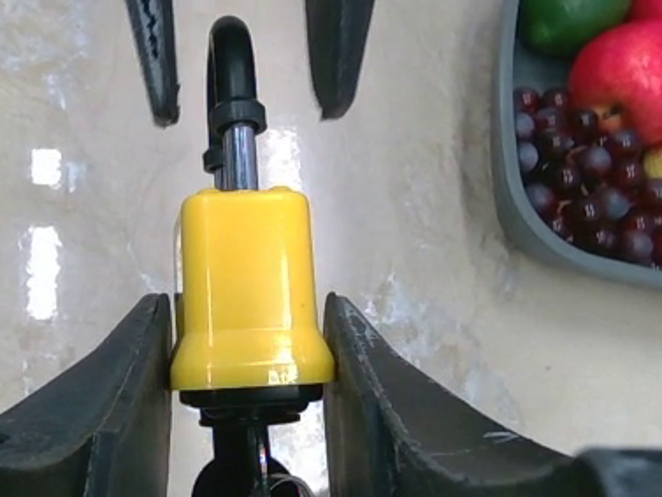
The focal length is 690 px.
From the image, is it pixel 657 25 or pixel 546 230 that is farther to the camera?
pixel 657 25

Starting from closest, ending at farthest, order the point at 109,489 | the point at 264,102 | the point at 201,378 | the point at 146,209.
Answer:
the point at 109,489 → the point at 201,378 → the point at 146,209 → the point at 264,102

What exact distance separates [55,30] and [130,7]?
1.265 ft

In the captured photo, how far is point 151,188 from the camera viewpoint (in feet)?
1.431

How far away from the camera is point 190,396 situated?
114 mm

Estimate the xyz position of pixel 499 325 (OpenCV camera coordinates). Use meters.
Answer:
(0.105, 0.048, 0.450)

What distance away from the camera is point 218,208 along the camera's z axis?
12.0 cm

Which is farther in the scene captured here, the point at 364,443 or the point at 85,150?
the point at 85,150

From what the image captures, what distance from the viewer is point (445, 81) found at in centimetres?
49.4

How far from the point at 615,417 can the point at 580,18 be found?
0.831 ft

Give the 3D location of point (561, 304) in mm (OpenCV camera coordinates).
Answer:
(146, 36, 461)

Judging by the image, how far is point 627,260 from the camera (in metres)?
0.418

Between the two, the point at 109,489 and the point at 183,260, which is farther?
the point at 183,260

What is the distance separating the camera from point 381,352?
0.112m

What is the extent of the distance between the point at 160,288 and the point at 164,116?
30.0cm

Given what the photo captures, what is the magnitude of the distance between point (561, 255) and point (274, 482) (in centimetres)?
30.5

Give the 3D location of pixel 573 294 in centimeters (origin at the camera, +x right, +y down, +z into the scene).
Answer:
(15.5, 2.9, 46.4)

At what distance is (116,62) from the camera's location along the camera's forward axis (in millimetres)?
456

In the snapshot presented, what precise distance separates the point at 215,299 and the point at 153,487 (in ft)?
0.104

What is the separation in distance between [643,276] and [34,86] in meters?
0.393

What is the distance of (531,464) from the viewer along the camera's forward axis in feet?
0.224

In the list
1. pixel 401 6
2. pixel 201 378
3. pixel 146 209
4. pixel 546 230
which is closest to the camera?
pixel 201 378

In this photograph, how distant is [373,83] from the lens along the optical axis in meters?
0.484
